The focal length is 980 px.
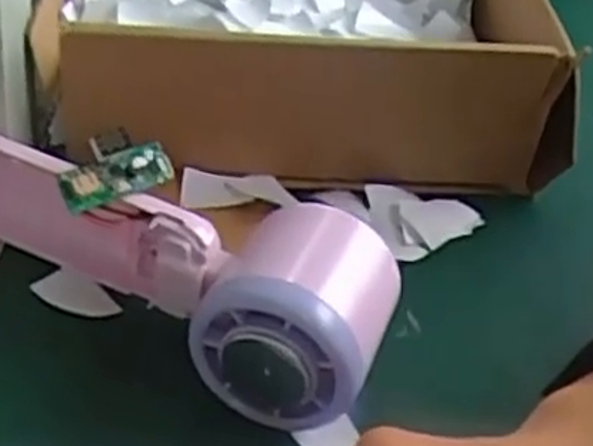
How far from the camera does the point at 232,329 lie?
0.996 ft

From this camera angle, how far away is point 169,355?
1.118 ft

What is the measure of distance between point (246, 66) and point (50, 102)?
0.267 feet

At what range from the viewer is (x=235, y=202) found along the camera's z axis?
1.301 feet

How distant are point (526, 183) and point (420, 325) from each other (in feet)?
0.319

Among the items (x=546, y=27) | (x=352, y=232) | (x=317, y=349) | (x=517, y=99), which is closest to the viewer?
(x=317, y=349)

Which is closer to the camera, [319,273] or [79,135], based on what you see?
[319,273]

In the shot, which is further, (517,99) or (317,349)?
(517,99)

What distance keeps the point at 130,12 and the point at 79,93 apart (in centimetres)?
5.2

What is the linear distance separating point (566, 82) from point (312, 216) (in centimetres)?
13.7

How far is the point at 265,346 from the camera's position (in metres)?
0.302

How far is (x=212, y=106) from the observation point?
389 mm

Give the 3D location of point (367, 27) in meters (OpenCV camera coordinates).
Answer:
(0.033, -0.091, 0.457)

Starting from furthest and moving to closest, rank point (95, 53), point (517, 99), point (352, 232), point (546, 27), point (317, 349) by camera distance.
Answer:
point (546, 27)
point (517, 99)
point (95, 53)
point (352, 232)
point (317, 349)

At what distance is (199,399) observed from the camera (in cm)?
32.8

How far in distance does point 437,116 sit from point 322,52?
64 mm

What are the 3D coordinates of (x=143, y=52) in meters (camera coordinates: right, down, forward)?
(-0.057, -0.064, 0.365)

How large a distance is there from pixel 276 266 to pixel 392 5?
0.191 metres

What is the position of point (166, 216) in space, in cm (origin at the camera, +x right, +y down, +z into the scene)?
(-4.3, -0.2, 32.7)

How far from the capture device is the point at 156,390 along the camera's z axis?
13.30 inches

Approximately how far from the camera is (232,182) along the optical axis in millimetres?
405

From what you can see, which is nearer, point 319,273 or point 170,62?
point 319,273

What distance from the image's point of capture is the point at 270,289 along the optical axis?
0.965 feet
